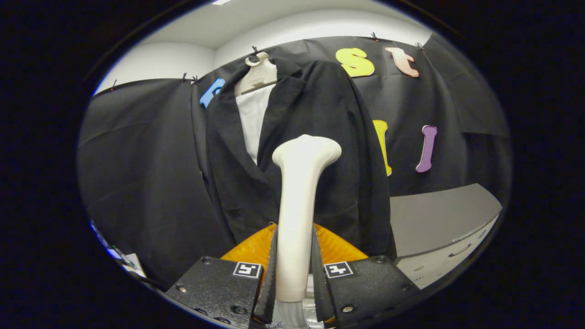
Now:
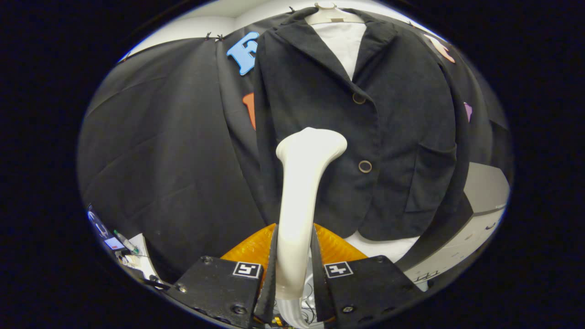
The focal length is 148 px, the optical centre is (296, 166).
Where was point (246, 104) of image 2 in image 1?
hidden
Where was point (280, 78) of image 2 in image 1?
[214, 163]
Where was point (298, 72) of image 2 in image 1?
[223, 160]
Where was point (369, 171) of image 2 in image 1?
hidden
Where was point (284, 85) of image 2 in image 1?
[217, 169]
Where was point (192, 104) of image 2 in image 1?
[172, 154]
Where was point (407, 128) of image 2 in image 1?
hidden
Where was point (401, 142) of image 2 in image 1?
hidden
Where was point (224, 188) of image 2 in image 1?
[202, 228]
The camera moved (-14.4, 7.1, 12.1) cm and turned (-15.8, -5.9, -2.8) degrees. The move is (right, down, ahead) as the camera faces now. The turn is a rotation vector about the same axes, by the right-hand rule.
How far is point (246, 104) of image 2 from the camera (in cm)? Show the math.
Match in image 1: hidden, so can't triangulate
Depth ~ 72.7 cm
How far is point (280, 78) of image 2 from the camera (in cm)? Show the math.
Match in image 1: (214, 163)
Lens distortion: too large to triangulate
Depth ~ 22.2 cm
